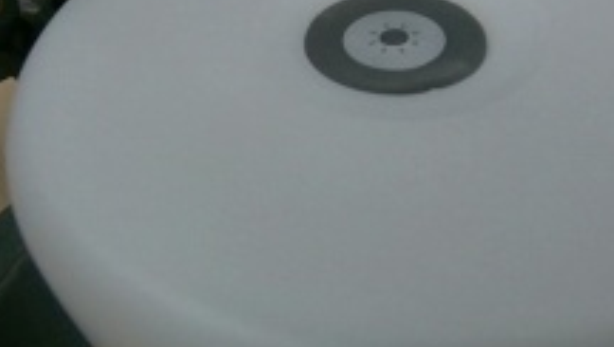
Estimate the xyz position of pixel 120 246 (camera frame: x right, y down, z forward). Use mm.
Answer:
(-13, 5, 43)

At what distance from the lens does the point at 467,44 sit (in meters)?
0.06

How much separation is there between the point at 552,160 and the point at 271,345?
0.079 feet

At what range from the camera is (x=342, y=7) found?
5.9cm

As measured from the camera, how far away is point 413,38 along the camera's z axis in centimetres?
5.5

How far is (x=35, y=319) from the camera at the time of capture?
0.223 ft

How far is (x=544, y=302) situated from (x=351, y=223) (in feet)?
0.04

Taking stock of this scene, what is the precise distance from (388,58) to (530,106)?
13 mm

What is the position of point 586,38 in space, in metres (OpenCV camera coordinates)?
(0.027, -0.013, 0.059)

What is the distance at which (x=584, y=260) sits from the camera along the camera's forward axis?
0.04 metres

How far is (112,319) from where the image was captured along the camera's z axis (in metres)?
0.04

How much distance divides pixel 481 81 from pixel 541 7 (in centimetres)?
1.2

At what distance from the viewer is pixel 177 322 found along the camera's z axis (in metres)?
0.04

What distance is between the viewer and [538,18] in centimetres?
5.9

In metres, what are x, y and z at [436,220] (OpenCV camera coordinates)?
(0.009, 0.003, 0.042)

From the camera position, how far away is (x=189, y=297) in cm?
4.0

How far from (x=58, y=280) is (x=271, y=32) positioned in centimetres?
2.8
